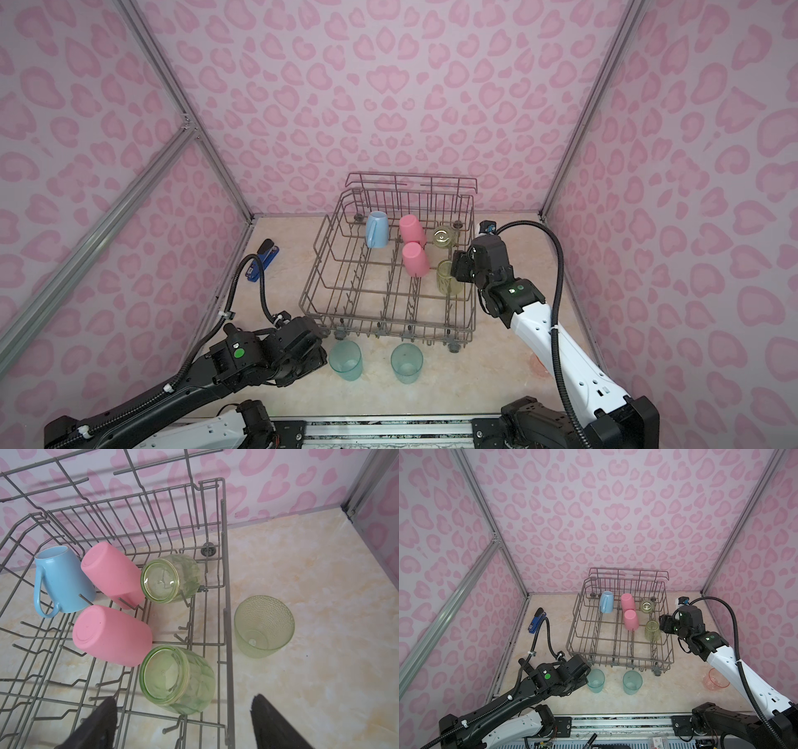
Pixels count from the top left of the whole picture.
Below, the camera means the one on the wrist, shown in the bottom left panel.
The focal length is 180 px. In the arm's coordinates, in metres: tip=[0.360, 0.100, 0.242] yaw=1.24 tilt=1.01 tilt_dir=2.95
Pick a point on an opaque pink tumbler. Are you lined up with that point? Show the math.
Opaque pink tumbler: at (111, 575)
Where the gripper would land if it went straight down: (211, 711)
Offset right in the image ≈ -0.130 m
Offset up in the image ≈ 0.178 m
Image right, in the arm's axes = (cos(yaw), sin(yaw)) = (cos(1.24), sin(1.24)) = (0.325, 0.946)
Image up, in the arm's axes = (-sin(yaw), cos(yaw)) = (-0.946, 0.325)
Move = offset right × image right + offset up × image up = -0.130 × (0.325, 0.946) + 0.178 × (-0.946, 0.325) = (-0.211, -0.065) m
Target = tip + move = (0.360, 0.100) + (-0.211, -0.065) = (0.149, 0.035) m
Length of the move = √((-0.211)² + (-0.065)²) = 0.221 m
Lined up (within 0.02 m)? 0.221 ≥ 0.02, so no
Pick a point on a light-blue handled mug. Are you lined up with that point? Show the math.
Light-blue handled mug: at (63, 580)
Where the gripper would land if it went straight down: (211, 711)
Offset right in the image ≈ -0.241 m
Offset up in the image ≈ 0.197 m
Image right, in the arm's axes = (cos(yaw), sin(yaw)) = (cos(1.24), sin(1.24)) = (0.325, 0.946)
Image up, in the arm's axes = (-sin(yaw), cos(yaw)) = (-0.946, 0.325)
Move = offset right × image right + offset up × image up = -0.241 × (0.325, 0.946) + 0.197 × (-0.946, 0.325) = (-0.265, -0.164) m
Target = tip + move = (0.360, 0.100) + (-0.265, -0.164) = (0.095, -0.064) m
Length of the move = √((-0.265)² + (-0.164)²) = 0.312 m
Lined up (within 0.02 m)? 0.312 ≥ 0.02, so no
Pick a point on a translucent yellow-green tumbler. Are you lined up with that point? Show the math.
Translucent yellow-green tumbler: at (177, 679)
Where the gripper would land if it went straight down: (211, 711)
Offset right in the image ≈ -0.024 m
Offset up in the image ≈ 0.028 m
Image right, in the arm's axes = (cos(yaw), sin(yaw)) = (cos(1.24), sin(1.24)) = (0.325, 0.946)
Image up, in the arm's axes = (-sin(yaw), cos(yaw)) = (-0.946, 0.325)
Move = offset right × image right + offset up × image up = -0.024 × (0.325, 0.946) + 0.028 × (-0.946, 0.325) = (-0.034, -0.014) m
Target = tip + move = (0.360, 0.100) + (-0.034, -0.014) = (0.326, 0.086) m
Length of the move = √((-0.034)² + (-0.014)²) = 0.037 m
Lined up (within 0.02 m)? 0.037 ≥ 0.02, so no
